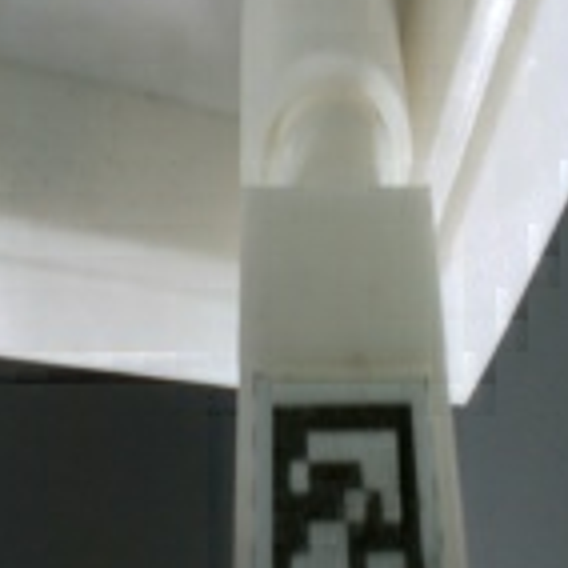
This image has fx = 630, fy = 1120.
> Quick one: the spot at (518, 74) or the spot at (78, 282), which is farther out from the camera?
spot at (78, 282)
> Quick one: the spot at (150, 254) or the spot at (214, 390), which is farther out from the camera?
spot at (214, 390)
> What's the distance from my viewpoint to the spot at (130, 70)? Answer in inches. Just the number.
5.6
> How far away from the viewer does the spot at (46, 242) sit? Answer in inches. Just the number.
5.2
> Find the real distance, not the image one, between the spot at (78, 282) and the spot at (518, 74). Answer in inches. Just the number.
3.6
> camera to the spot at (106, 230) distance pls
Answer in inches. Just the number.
5.2
